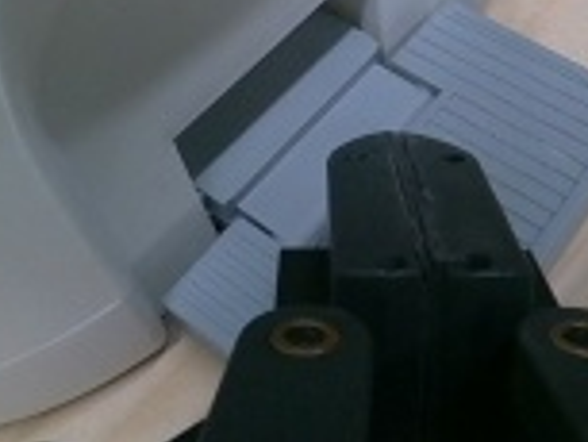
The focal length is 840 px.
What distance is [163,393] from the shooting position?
0.404 ft

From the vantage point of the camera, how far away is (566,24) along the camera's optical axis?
146 millimetres

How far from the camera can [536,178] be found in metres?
0.118

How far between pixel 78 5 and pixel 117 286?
0.041 m

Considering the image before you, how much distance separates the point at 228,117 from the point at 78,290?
38 mm

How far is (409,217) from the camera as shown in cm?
8.5

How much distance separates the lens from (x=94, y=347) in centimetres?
11.4

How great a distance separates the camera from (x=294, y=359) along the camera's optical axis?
0.220 ft

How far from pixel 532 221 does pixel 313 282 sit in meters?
0.044

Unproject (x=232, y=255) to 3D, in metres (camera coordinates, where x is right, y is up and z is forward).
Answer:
(-0.009, -0.005, 0.120)

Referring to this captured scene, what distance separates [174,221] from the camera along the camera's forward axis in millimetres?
114

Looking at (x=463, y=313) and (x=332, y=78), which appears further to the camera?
(x=332, y=78)

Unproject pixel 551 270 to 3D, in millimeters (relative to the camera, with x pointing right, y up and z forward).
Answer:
(38, -7, 121)

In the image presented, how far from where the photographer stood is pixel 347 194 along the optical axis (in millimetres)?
90

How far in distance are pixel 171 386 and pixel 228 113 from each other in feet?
0.136

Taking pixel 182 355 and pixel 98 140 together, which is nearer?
pixel 98 140

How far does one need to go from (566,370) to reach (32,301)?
6.4 centimetres

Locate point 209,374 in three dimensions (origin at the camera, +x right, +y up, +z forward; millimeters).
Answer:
(-12, -22, 123)

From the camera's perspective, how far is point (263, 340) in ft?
0.230

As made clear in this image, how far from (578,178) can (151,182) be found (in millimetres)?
60
